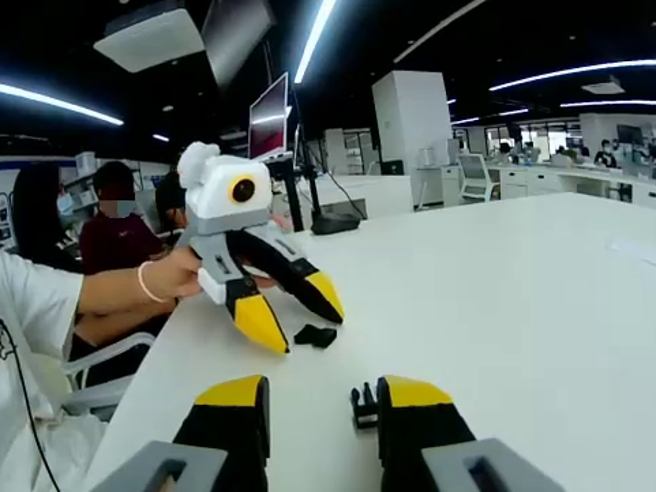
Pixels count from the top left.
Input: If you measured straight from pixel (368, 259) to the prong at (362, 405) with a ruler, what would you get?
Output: Straight line: 10.1 inches.
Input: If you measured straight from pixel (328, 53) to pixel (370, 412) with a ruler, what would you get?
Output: Straight line: 189.2 inches.
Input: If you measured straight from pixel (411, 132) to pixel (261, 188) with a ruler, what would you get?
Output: Straight line: 195.2 inches.
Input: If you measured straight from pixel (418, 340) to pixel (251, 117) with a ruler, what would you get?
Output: Straight line: 40.0 inches.
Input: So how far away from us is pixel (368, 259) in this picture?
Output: It's roughly 14.9 inches from the lens.
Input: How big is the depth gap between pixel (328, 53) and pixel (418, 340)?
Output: About 142.0 inches.
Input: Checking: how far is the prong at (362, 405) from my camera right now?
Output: That's 5.2 inches.
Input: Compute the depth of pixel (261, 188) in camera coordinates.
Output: I'd say 10.2 inches.
